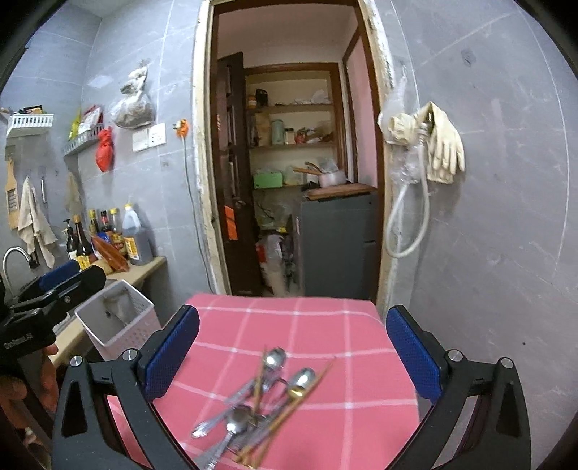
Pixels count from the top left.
The desk at <325, 325> appears at a camera distance of forty-one centimetres.
Looking through the camera, pixel <281, 226> is about two hundred eight centimetres away.
Along the camera's viewing axis, pixel <301, 201> is one hundred sixteen centimetres out.
The distance from the camera to pixel <197, 278> is eighty-eight centimetres.
The range from the camera to pixel <156, 354> is six centimetres.
The distance from the camera to pixel <197, 103> is sixty-six centimetres.
